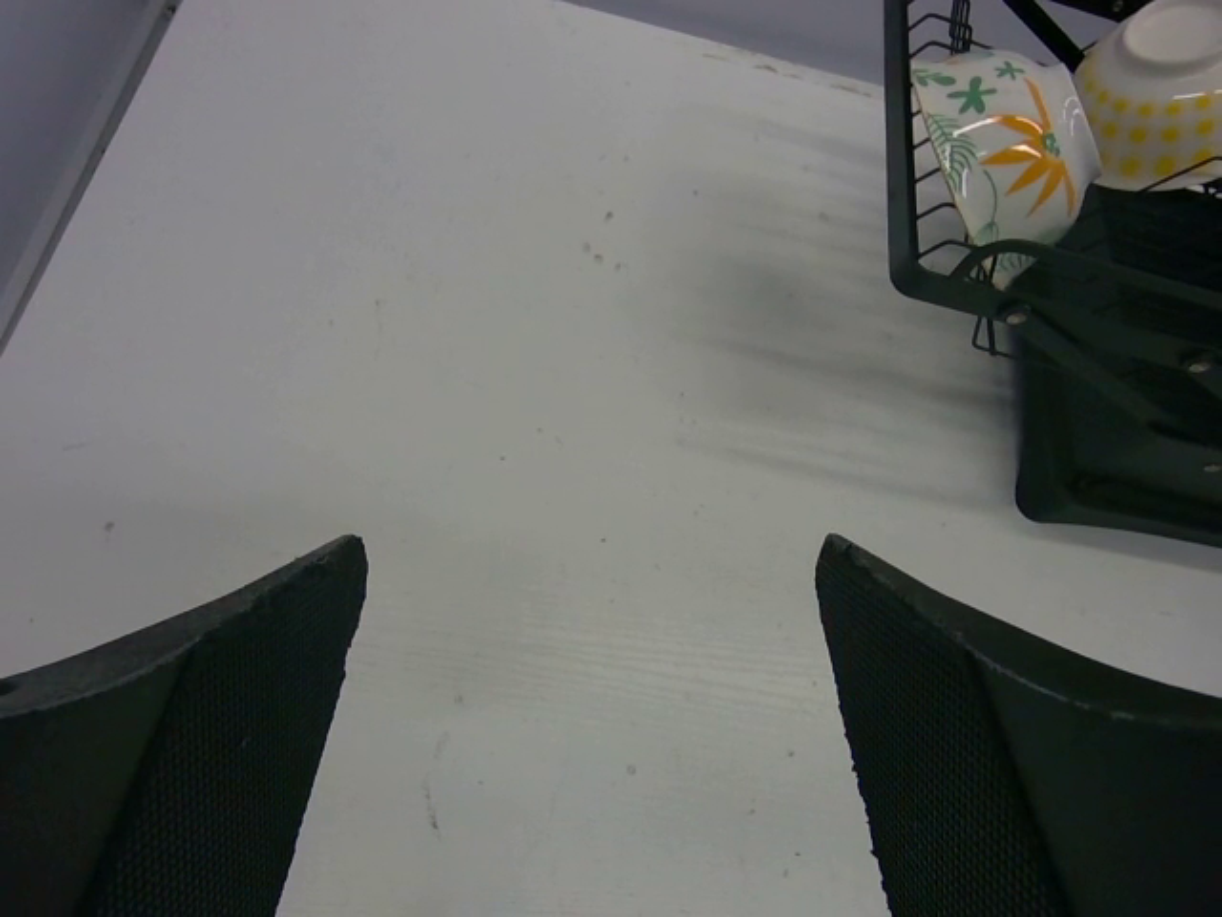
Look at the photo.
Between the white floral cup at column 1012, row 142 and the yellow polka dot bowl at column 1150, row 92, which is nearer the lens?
the white floral cup
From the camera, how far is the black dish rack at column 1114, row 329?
32.4 centimeters
